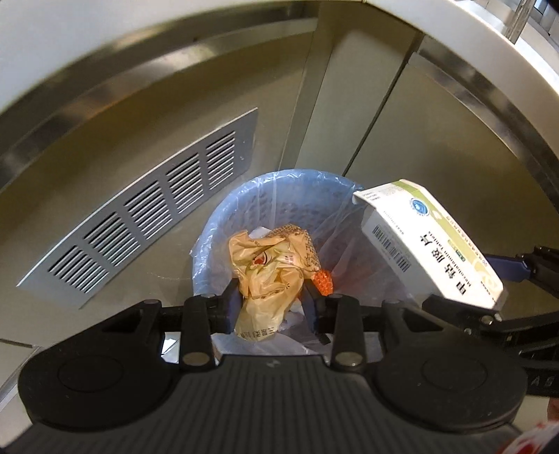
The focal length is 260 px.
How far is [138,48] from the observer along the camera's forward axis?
0.083m

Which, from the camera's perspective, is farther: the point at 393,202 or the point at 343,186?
the point at 343,186

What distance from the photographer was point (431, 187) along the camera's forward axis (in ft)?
0.782

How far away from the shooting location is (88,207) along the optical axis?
5.11 inches

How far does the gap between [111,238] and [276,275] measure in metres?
0.123

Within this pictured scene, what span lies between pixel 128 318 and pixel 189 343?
0.030 metres

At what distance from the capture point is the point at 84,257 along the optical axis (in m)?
0.150

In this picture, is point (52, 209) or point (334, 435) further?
point (52, 209)

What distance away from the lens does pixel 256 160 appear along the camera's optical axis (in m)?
0.271

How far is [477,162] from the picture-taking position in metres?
0.181

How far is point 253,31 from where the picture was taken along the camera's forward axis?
0.429ft

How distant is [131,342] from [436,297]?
0.517 ft

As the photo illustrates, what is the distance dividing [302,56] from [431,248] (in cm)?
18.4

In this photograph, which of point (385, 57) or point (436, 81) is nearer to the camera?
point (436, 81)

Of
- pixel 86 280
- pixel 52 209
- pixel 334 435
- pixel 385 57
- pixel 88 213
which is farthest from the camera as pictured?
pixel 385 57

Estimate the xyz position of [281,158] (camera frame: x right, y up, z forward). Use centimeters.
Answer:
(1.2, 7.8, 31.9)

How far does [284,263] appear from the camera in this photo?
15.2 centimetres

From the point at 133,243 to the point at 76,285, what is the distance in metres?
0.061

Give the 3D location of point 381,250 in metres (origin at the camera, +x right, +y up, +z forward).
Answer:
(0.076, -0.021, 0.170)

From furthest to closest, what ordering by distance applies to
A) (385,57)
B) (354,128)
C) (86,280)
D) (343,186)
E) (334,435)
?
(343,186) > (354,128) > (385,57) > (86,280) > (334,435)

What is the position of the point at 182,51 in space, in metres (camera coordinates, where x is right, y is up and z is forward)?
(-0.046, 0.087, 0.108)

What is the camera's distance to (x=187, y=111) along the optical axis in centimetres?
14.6

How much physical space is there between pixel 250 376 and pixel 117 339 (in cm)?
4.1
